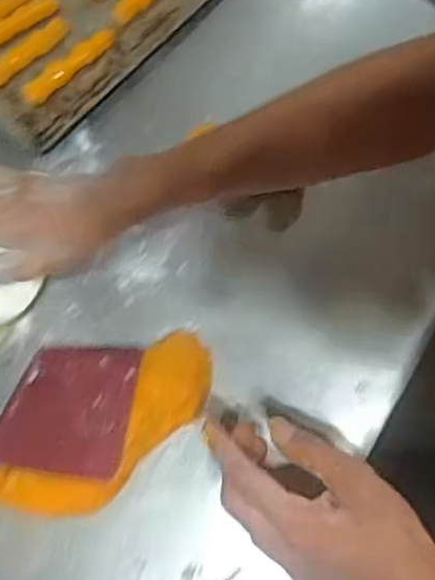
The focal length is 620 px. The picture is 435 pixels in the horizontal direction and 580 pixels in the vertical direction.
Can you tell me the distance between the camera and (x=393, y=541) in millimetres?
397

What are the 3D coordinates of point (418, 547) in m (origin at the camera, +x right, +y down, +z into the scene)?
(0.117, 0.141, 0.396)

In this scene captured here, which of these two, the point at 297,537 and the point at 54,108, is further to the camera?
the point at 54,108

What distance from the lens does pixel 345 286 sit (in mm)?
577

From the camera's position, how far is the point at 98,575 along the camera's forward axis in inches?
21.38

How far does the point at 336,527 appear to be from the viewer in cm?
40.3

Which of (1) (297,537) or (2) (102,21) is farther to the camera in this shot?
(2) (102,21)

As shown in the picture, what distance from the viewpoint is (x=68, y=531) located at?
0.548m

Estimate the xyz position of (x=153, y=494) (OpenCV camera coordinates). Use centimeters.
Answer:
(-4.8, 15.1, 54.6)

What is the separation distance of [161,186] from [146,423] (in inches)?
7.42

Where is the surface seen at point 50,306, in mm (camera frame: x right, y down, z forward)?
(-147, 8, 581)

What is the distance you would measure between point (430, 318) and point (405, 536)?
0.217m

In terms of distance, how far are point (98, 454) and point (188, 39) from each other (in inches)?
15.87

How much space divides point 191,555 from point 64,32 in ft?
1.591

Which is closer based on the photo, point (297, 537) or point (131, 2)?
point (297, 537)

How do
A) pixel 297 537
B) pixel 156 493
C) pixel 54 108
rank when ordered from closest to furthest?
pixel 297 537 < pixel 156 493 < pixel 54 108

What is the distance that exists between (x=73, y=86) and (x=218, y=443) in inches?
14.97

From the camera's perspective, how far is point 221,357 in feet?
1.852

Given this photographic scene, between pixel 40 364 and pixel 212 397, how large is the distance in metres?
0.147

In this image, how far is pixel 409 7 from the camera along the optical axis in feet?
2.078

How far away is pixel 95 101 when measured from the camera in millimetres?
602

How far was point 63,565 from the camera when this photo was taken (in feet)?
1.786

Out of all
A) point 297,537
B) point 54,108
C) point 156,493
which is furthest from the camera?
point 54,108
